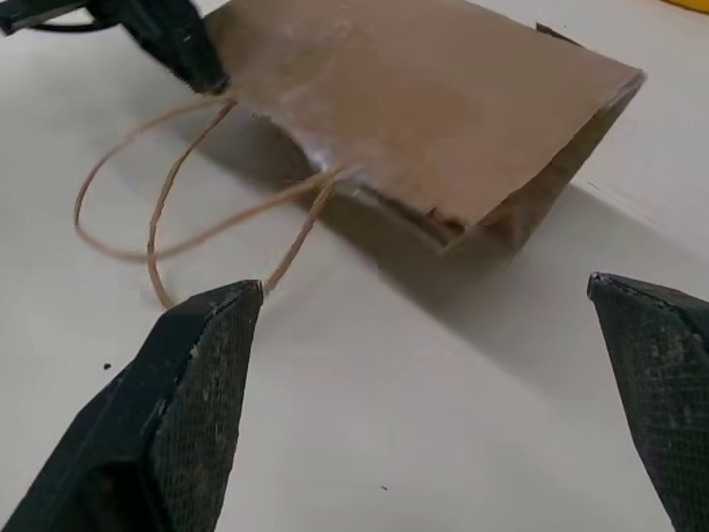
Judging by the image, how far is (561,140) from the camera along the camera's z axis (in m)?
0.214

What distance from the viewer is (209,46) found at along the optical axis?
0.825 feet

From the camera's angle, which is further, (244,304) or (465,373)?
(465,373)

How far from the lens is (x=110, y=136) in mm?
311

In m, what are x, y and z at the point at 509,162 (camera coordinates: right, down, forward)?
(0.062, -0.042, 0.211)

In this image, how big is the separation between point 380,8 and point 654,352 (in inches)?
9.95

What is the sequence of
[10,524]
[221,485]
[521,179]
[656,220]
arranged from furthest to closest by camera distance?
1. [656,220]
2. [521,179]
3. [221,485]
4. [10,524]

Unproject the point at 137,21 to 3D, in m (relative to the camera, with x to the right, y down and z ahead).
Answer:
(-0.097, -0.110, 0.238)

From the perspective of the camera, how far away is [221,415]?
0.267 feet

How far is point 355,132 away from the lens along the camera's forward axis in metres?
0.233

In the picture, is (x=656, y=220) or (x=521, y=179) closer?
(x=521, y=179)

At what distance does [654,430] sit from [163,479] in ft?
0.225

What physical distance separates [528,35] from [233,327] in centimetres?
23.3

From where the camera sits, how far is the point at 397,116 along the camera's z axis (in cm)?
23.4

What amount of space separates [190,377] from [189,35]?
0.221 m

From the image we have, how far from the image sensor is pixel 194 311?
0.080 m

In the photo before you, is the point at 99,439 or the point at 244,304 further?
the point at 244,304

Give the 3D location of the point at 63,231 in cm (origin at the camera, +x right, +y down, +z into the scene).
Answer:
(-14.6, -1.7, 27.0)

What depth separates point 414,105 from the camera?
23.7 centimetres

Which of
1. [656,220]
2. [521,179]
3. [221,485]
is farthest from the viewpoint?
[656,220]

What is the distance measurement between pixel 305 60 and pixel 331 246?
3.69 inches

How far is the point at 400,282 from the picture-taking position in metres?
0.265

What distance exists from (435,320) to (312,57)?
14.3cm
